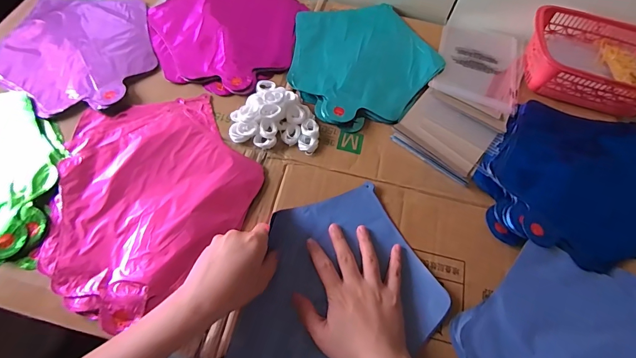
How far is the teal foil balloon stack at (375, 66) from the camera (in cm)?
56.5
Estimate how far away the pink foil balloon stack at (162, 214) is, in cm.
43.9
